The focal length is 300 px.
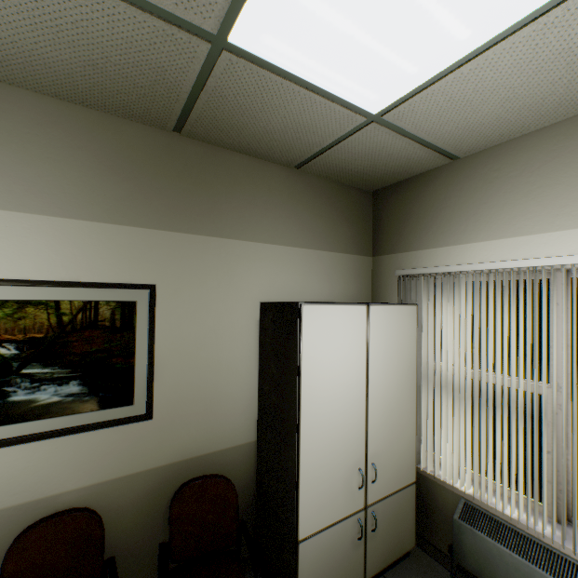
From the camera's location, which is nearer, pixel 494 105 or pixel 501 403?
pixel 494 105

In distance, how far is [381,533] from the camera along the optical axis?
2.24 meters

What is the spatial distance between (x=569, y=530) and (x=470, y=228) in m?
2.06

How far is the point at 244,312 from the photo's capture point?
236 centimetres

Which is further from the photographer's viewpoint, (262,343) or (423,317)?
(423,317)

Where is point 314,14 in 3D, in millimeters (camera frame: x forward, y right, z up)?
(1203, 101, 1095)

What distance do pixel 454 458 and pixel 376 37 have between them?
2.74m

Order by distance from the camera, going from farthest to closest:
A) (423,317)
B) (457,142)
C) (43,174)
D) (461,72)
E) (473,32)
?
(423,317) → (457,142) → (43,174) → (461,72) → (473,32)

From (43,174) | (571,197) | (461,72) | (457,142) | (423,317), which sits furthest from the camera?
(423,317)

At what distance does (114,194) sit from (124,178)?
0.12 meters

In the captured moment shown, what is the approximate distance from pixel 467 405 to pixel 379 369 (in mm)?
705

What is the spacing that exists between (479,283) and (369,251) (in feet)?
3.49

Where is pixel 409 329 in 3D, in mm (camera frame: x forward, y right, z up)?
(2458, 992, -334)

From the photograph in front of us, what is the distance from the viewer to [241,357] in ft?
7.67

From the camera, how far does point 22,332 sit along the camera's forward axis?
1634 mm

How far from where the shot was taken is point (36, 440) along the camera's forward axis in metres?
1.64

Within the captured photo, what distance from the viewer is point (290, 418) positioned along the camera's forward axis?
6.34 ft

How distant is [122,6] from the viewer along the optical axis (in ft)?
3.88

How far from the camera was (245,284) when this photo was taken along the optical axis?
7.76 feet

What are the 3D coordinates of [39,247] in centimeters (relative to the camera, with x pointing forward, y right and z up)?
(169, -141, 24)

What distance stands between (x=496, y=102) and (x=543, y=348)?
58.0 inches

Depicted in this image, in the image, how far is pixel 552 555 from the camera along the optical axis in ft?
5.94

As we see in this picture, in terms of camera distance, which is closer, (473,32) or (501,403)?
(473,32)
